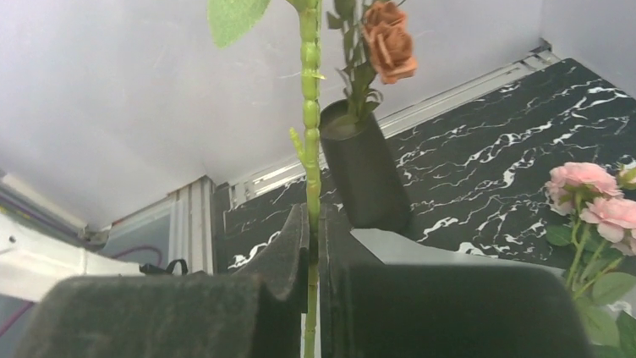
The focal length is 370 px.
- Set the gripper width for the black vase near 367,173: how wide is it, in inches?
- About 3.2 inches across.
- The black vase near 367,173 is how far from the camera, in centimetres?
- The black vase near 367,173 sits about 45.8 centimetres away.
